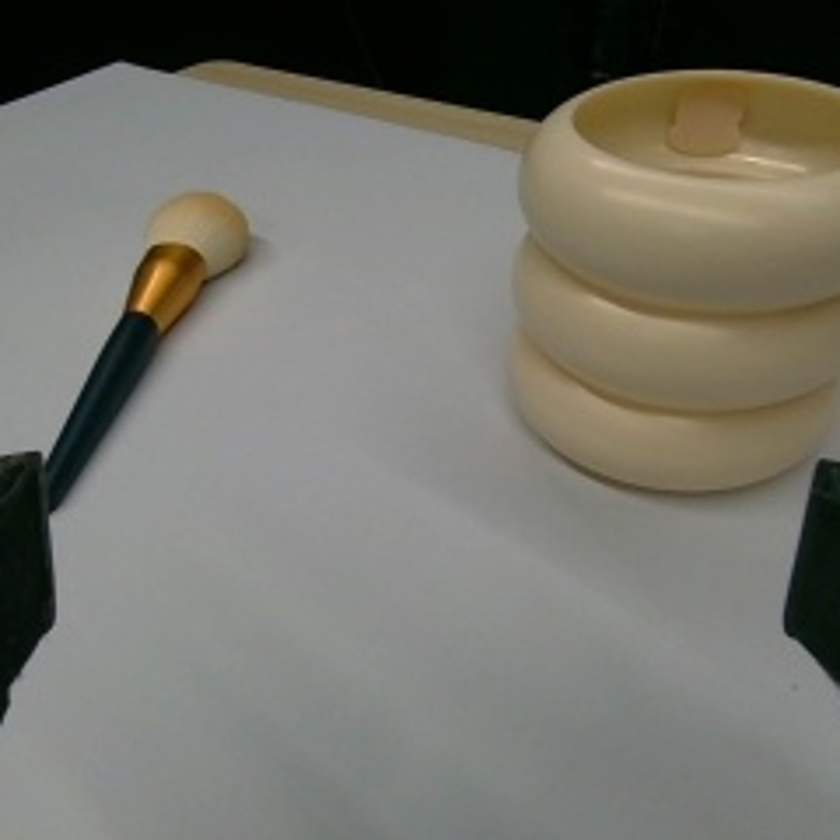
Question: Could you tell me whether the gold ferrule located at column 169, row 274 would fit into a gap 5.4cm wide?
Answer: Yes.

